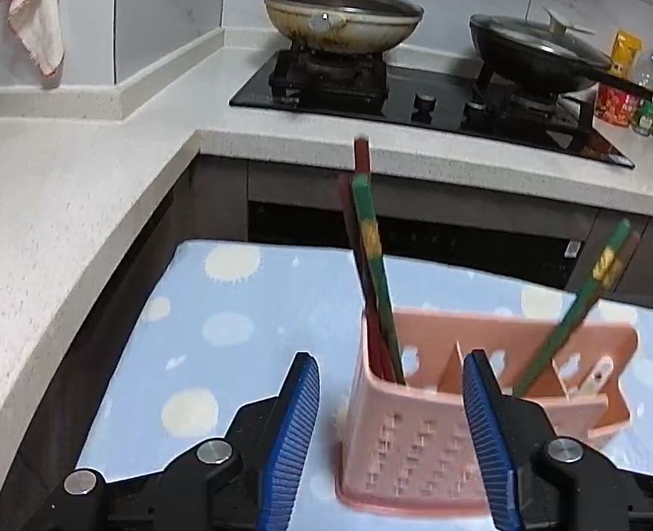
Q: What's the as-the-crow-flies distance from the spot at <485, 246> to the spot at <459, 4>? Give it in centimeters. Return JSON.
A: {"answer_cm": 68.1}
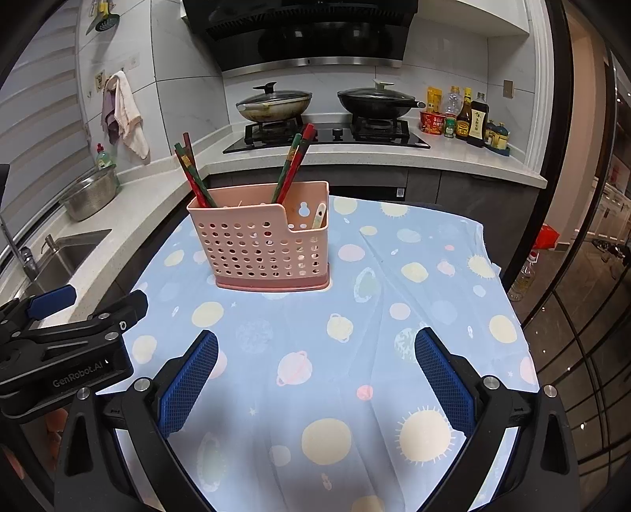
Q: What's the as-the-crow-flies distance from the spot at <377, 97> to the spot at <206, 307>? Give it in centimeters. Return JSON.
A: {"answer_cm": 85.8}
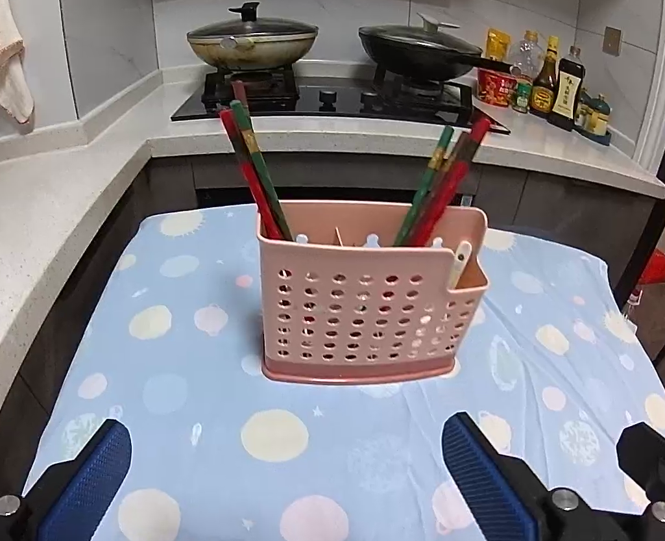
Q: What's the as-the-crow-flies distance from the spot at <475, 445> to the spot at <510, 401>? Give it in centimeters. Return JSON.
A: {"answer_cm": 29.3}
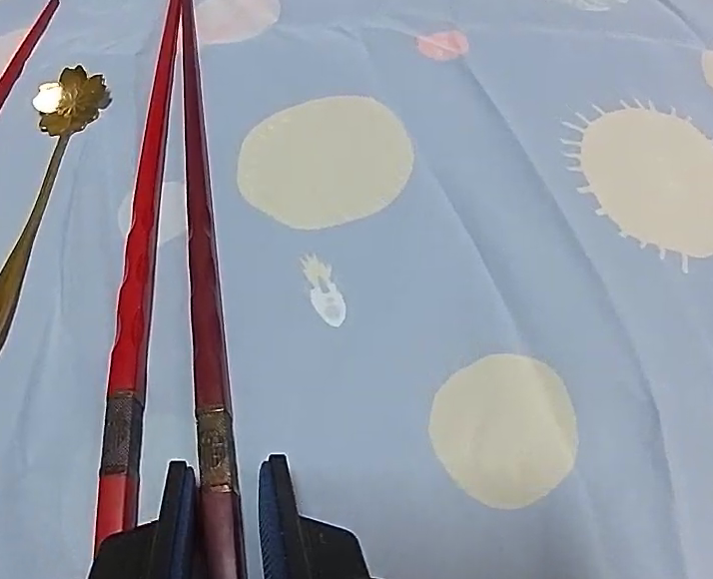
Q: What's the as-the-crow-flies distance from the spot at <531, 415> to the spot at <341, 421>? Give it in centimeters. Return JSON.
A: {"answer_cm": 4.2}
